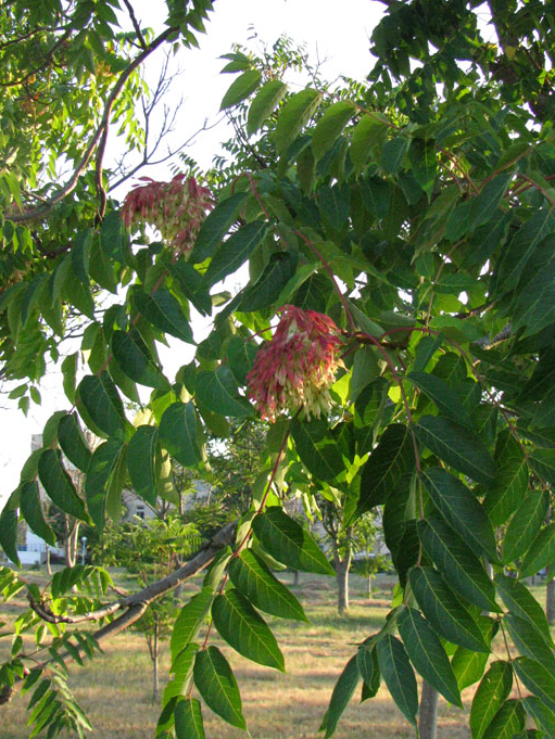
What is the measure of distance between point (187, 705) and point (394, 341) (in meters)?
0.56

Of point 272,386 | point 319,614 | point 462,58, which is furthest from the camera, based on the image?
point 319,614

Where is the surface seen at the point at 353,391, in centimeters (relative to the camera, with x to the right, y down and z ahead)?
(10, 3, 110)

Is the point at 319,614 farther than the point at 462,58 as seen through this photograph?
Yes

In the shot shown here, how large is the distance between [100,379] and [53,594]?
1.36m

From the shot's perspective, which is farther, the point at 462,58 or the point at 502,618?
the point at 462,58

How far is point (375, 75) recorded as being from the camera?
3.33 m

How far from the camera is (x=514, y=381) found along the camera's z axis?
1.18 metres

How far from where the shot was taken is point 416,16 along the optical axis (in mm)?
3115

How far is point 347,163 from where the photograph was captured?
1478 millimetres

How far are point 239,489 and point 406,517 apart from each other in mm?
7520

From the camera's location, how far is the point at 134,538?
10.6 meters

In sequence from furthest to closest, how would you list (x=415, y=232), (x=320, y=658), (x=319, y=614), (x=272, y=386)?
(x=319, y=614) → (x=320, y=658) → (x=415, y=232) → (x=272, y=386)

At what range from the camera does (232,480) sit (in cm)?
1208

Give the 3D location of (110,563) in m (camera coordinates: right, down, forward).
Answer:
(-1.44, 1.68, 7.67)

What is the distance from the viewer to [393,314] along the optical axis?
1.25 metres

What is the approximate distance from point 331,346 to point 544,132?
114 cm

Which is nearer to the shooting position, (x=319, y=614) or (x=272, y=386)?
(x=272, y=386)

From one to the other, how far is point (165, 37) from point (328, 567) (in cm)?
180

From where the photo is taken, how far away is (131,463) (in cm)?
110

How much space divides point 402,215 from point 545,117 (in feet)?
5.31

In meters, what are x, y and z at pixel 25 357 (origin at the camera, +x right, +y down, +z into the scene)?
(-0.41, -0.02, 1.44)

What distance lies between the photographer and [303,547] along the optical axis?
108cm
